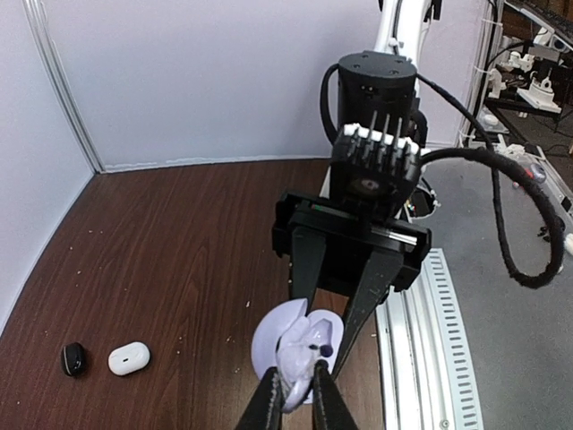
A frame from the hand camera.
Q: Pick the nearer of point (x=228, y=247) and point (x=189, y=150).
A: point (x=228, y=247)
Q: How far is point (x=304, y=159) from where the picture was taken? Use centimetres.
A: 67.0 cm
Q: Is point (x=448, y=292) further away from the camera than point (x=296, y=106)?
A: nope
Q: what is distance of point (x=177, y=329) to the camera
Use centimetres.
A: 40.3 cm
